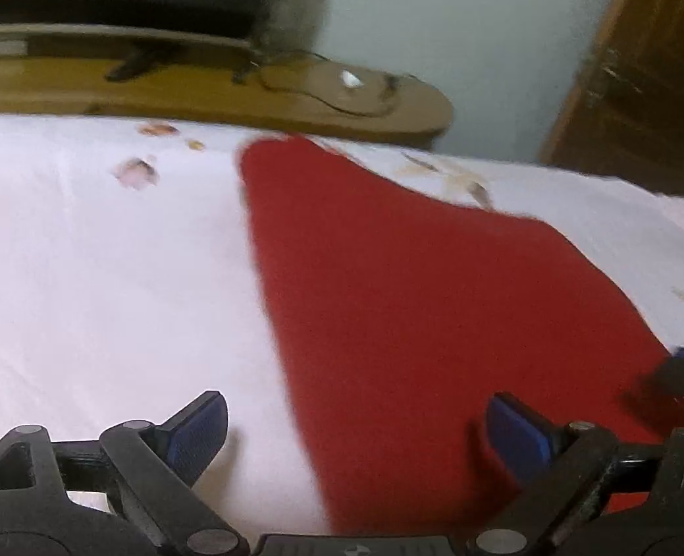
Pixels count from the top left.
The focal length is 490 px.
Along the camera's viewing axis, the pale floral bedsheet @ (29,255) is 8.5 inches out.
The vector from the pale floral bedsheet @ (29,255) to the long wooden stand @ (226,90) has a length of 23.3 inches.
The real-world distance between pixel (305,484) and pixel (149,366) is approximately 3.1 inches.
Measured from the camera, the closer of pixel (548,447) and pixel (147,43) is pixel (548,447).
Looking at pixel (263,434) and the long wooden stand @ (226,90), what sits nearer the lens is pixel (263,434).
From the camera's viewpoint, the closer of pixel (162,273) and pixel (149,366) is pixel (149,366).
Looking through the camera, pixel (189,178) is about 12.4 inches away.
Relative to the camera, pixel (305,484) sits at a depth of 6.5 inches.
